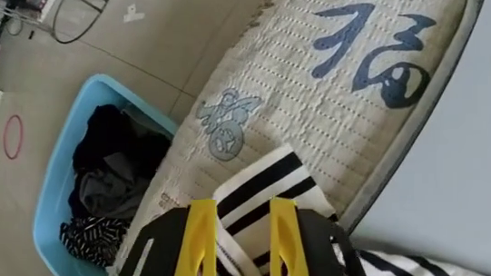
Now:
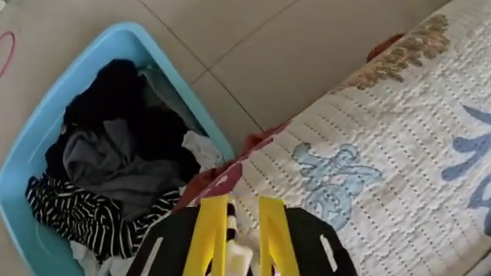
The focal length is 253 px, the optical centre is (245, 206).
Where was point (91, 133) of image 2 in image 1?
[97, 171]
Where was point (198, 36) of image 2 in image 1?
[165, 66]
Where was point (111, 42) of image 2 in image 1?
[89, 94]
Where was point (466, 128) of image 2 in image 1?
[324, 28]
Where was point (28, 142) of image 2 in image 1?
[50, 194]
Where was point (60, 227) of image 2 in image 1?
[94, 257]
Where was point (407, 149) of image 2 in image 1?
[274, 70]
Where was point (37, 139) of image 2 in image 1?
[57, 190]
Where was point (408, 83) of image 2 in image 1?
[264, 23]
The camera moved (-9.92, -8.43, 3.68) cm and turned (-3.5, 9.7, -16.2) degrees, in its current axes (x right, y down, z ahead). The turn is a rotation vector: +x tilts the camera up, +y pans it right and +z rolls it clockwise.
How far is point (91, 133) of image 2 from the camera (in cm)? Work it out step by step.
Match in image 1: (97, 171)
Lens distortion: too large to triangulate
Depth by eye ≈ 47.5 cm
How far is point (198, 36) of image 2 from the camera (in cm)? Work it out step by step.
Match in image 1: (165, 66)
Lens distortion: too large to triangulate
Depth by eye ≈ 61.5 cm
